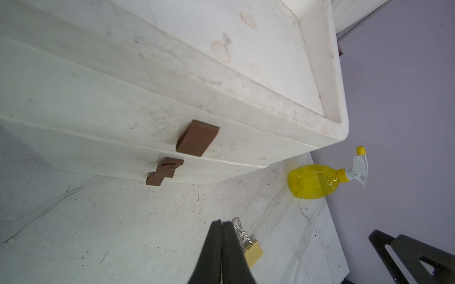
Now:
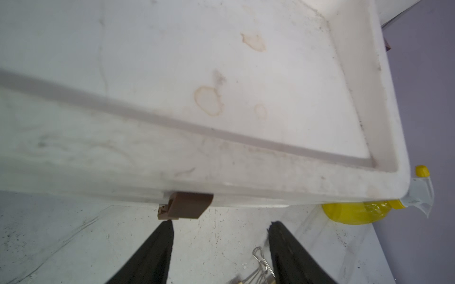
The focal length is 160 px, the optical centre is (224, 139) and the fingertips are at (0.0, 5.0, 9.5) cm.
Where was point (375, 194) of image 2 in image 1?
[326, 132]
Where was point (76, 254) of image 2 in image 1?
[59, 221]
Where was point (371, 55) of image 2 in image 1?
[328, 47]
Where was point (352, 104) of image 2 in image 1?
[314, 81]
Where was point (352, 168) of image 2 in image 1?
[313, 112]
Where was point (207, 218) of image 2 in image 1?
[191, 191]
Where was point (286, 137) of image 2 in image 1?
[271, 89]
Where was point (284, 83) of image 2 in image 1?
[270, 55]
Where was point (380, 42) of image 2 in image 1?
[334, 38]
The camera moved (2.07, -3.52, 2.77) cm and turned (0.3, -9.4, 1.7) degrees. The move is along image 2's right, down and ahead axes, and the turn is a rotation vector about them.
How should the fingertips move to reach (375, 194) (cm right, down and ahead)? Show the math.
Match in image 1: (326, 132)
Lens distortion: small
Without the rotation = (326, 132) rotated by (-0.3, 9.4, -1.7) degrees = (367, 128)
Disparity in y = 128 - 194 = -66 px
Pixels from centre = 128 - 139 = -11 px
Depth = (focal length * move down - pixels from centre * move ahead) / disparity = (160 * (-3.52) - (-11) * 2.77) / (-66) = (-563.2 - (-30.47)) / (-66) = -532.73 / (-66) = 8.1 cm
Right of the camera: about 7.7 cm
Down from the camera: about 2.6 cm
From the fingertips = (right, down, depth) - fingertips = (7.7, 2.6, 8.1) - (0.0, 5.0, 9.5) = (7.7, -2.4, -1.4) cm
Between the fingers? no
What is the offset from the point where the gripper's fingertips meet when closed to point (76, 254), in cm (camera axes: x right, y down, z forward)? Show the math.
Match in image 1: (59, 221)
Lens distortion: small
Without the rotation = (59, 221) rotated by (-0.3, 9.4, -1.7) degrees = (107, 215)
Disparity in y = 215 - 254 = -39 px
Pixels from centre = 215 - 139 = 76 px
Depth = (focal length * move down - pixels from centre * move ahead) / disparity = (160 * (-3.52) - 76 * 2.77) / (-39) = (-563.2 - 210.52) / (-39) = -773.72 / (-39) = 19.8 cm
Right of the camera: about -18.4 cm
Down from the camera: about 13.4 cm
From the fingertips = (right, down, depth) - fingertips = (-18.4, 13.4, 19.8) - (0.0, 5.0, 9.5) = (-18.4, 8.4, 10.3) cm
Between the fingers? no
